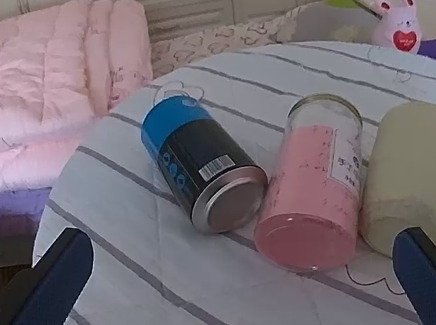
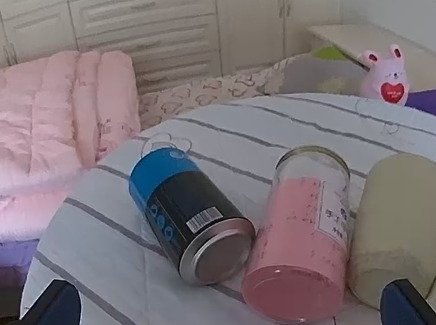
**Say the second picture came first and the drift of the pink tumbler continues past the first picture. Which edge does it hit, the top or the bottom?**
the top

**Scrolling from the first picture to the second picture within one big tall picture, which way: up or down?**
up

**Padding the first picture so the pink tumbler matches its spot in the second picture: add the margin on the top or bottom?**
top

